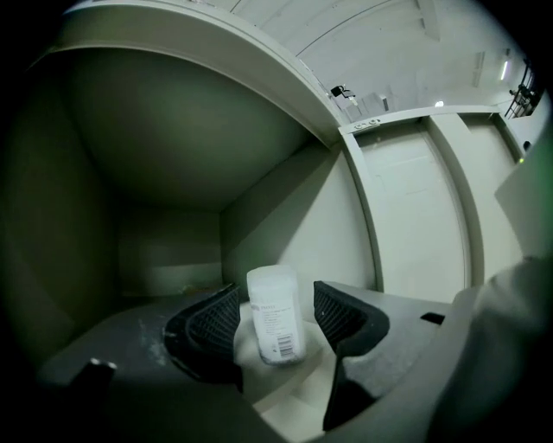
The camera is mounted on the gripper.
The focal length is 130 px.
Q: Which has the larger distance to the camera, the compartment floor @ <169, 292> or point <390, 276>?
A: the compartment floor @ <169, 292>
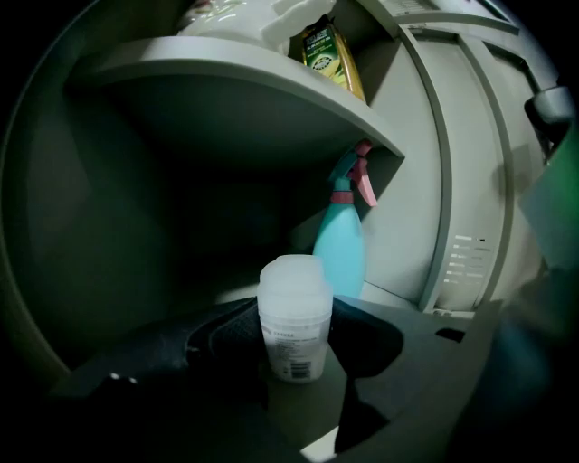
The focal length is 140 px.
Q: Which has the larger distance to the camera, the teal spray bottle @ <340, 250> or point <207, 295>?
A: point <207, 295>
